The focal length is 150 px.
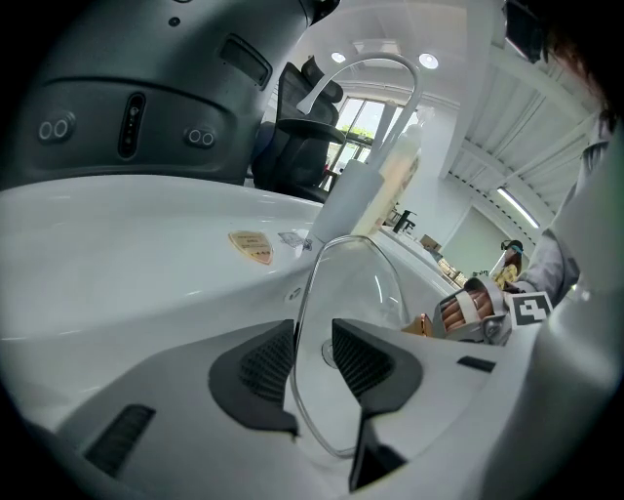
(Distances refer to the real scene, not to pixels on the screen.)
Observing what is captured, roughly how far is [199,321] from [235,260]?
4.9 centimetres

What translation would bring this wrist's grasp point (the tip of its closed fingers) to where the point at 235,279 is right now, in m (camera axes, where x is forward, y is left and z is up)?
(-0.020, 0.059, 0.034)

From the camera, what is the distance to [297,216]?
21.0cm

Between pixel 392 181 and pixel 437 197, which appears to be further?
pixel 437 197

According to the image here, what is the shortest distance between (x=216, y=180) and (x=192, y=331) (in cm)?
29.6

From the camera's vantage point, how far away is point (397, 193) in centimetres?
25.0

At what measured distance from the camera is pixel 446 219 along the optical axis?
323.8cm

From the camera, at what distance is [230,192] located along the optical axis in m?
0.133

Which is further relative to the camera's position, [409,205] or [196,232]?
[409,205]

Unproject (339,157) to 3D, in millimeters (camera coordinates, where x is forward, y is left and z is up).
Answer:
(4898, -1029, 3422)

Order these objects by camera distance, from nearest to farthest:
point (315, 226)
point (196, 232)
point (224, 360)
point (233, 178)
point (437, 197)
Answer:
1. point (224, 360)
2. point (196, 232)
3. point (315, 226)
4. point (233, 178)
5. point (437, 197)

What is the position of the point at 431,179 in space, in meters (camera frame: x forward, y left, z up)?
(3.215, -3.331, 1.975)

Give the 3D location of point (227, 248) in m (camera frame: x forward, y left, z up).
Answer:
(0.105, 0.066, 0.001)

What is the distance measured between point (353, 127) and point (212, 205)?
6307 millimetres

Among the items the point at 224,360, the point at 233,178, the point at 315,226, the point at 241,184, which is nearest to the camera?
the point at 224,360

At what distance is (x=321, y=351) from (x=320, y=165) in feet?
3.220

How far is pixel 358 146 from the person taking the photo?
445.6 cm

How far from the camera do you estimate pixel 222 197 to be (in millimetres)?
127

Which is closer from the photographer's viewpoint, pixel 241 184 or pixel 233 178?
pixel 233 178

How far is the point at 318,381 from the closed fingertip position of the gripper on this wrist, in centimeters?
16.2

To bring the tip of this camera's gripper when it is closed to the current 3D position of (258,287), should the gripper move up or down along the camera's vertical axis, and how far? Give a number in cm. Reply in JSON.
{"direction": "up", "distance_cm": 2.6}

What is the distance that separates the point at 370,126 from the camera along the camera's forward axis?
402.0 cm

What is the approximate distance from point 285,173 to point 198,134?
1.091 ft

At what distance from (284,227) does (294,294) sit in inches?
3.19

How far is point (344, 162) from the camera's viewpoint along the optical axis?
4875mm

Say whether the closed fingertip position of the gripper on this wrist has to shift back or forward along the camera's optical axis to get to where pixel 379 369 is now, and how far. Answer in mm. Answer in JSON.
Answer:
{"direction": "back", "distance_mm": 50}

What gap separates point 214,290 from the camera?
0.077 meters
